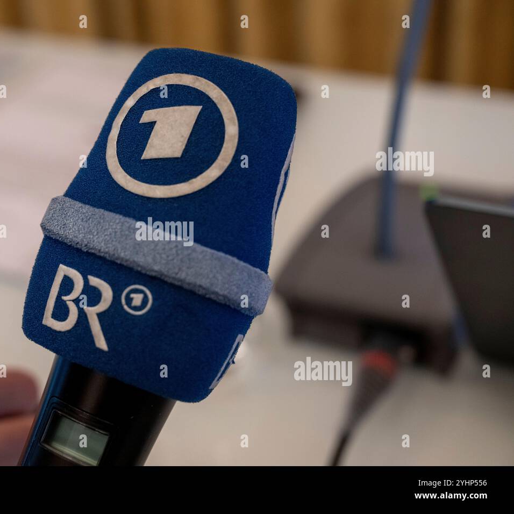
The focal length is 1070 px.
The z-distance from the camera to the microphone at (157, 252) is 34.9 cm.
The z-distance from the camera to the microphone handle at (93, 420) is 38.2 cm.
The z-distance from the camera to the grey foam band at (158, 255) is 34.9 cm.
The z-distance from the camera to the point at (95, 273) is 36.2 cm.
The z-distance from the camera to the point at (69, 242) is 36.3 cm.
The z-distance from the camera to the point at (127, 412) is 38.1 cm.
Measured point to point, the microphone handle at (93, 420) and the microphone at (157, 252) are 7.2 cm apart.
